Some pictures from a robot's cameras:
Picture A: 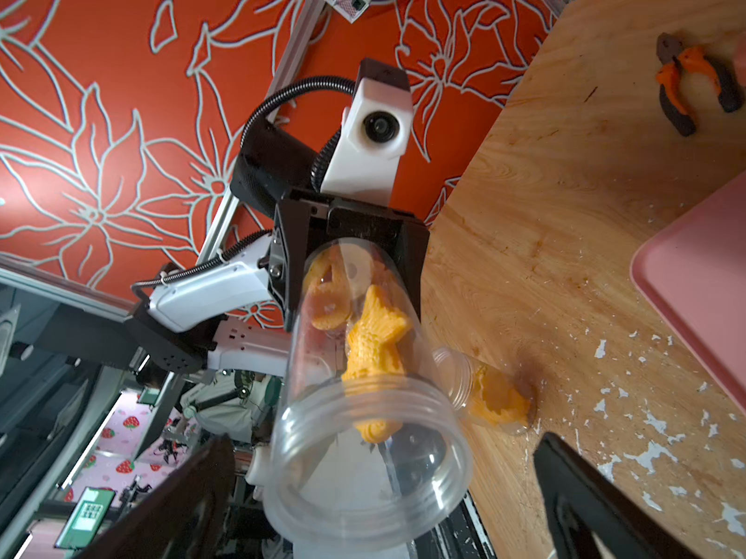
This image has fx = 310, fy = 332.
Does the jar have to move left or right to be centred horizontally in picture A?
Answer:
left
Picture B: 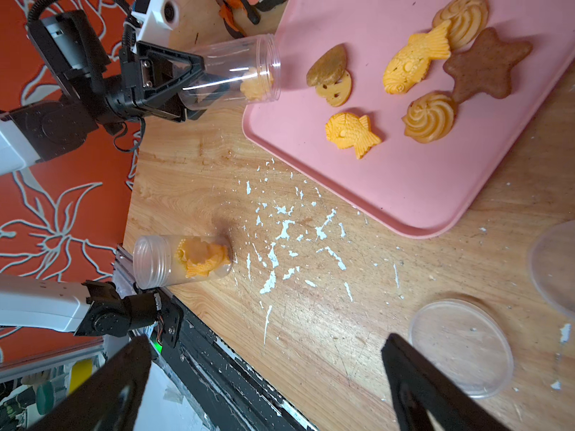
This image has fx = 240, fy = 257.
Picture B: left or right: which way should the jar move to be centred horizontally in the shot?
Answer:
right
